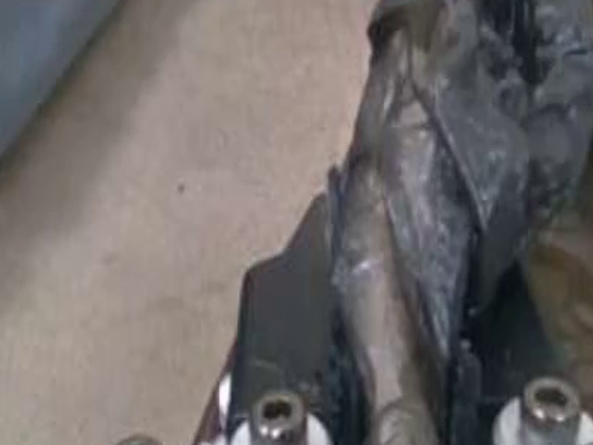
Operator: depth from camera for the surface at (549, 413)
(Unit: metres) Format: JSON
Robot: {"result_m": 0.096}
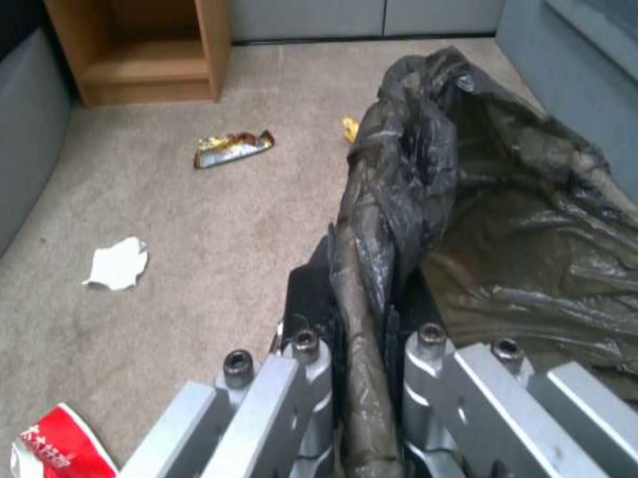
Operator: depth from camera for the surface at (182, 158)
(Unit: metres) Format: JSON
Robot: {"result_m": 0.889}
